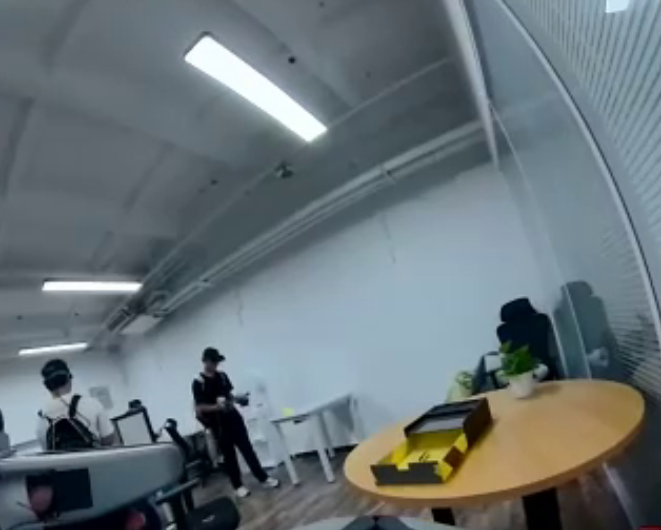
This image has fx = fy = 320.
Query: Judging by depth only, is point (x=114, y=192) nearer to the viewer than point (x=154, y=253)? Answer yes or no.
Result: yes
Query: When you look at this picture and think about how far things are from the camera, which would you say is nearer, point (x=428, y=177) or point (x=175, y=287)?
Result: point (x=428, y=177)
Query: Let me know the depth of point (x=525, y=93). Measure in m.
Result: 1.09
